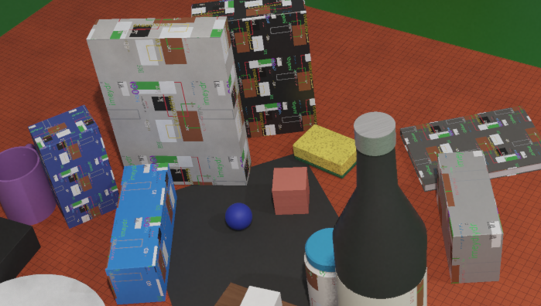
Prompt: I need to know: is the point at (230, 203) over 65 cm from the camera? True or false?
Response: True.

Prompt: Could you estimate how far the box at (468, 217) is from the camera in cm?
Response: 114 cm.

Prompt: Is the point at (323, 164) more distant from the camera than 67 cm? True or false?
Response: True.

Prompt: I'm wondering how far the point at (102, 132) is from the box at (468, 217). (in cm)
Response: 67 cm.

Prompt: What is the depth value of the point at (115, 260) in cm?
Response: 118 cm.

